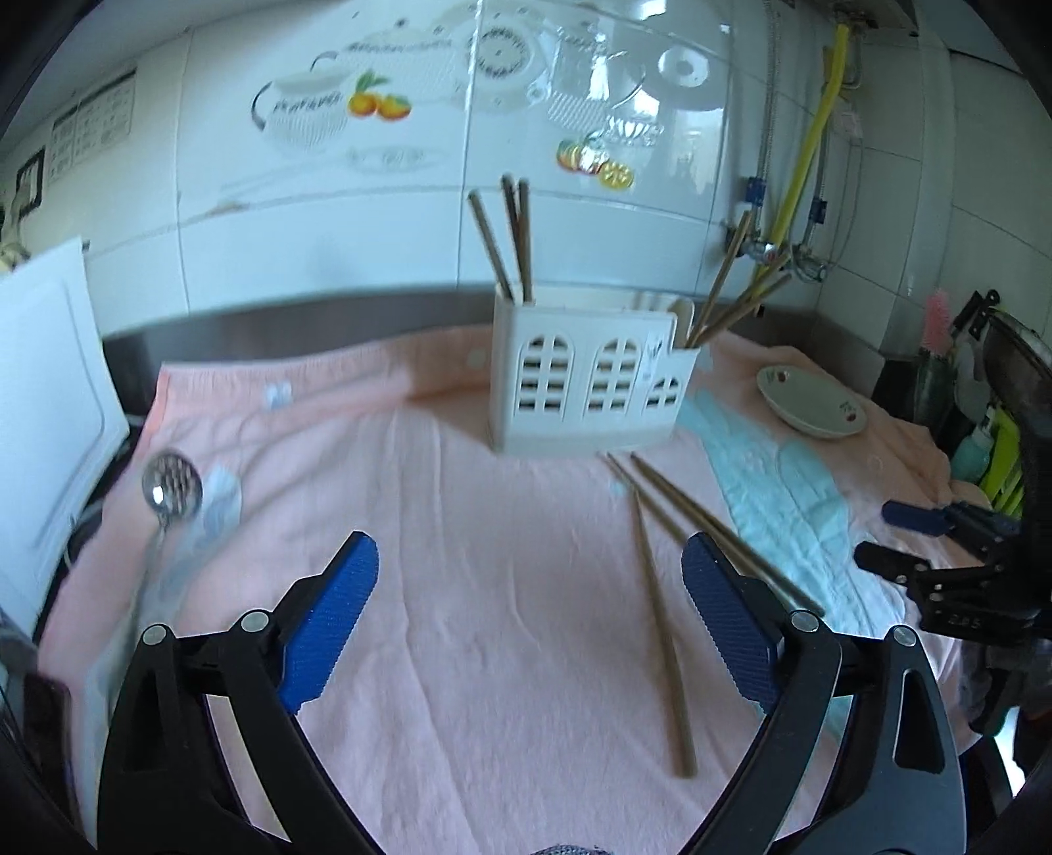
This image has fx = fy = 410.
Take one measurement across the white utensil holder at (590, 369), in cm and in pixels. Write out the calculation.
Real size ≈ 15.4 cm
Edge pixels: (594, 288), (594, 452)
Size in pixels = 452 - 288 = 164 px
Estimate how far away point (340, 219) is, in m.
0.344
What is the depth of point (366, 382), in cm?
39.3
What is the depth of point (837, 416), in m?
0.476
